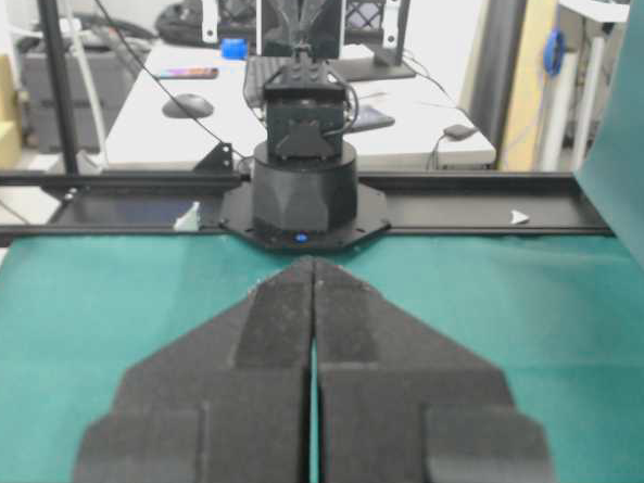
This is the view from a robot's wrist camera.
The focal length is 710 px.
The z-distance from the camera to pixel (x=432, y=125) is 1178 millimetres.
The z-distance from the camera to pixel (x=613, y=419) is 559 millimetres.
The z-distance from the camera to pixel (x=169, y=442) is 79 millimetres.
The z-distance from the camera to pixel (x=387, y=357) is 99 millimetres.
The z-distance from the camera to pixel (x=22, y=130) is 3449 millimetres.
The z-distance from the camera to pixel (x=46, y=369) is 595 millimetres.
